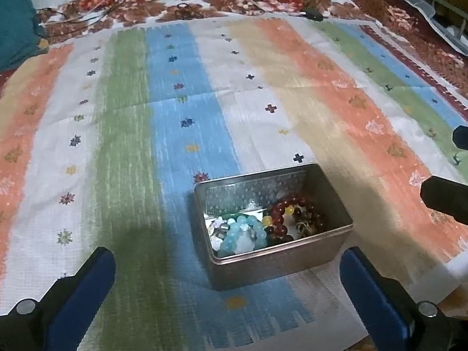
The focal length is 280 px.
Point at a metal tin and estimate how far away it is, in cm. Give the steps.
Pixel: (251, 192)
Edge pixels: (195, 240), (345, 207)
Size in the image = sqrt((345 - 195)**2 + (240 - 207)**2) = 154 px
True size ~ 16.5 cm
Distance = focal length * true size / size in the image = 280 * 16.5 / 154 = 30.0 cm
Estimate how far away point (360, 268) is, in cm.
9.0
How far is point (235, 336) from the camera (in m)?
0.216
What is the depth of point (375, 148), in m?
0.415
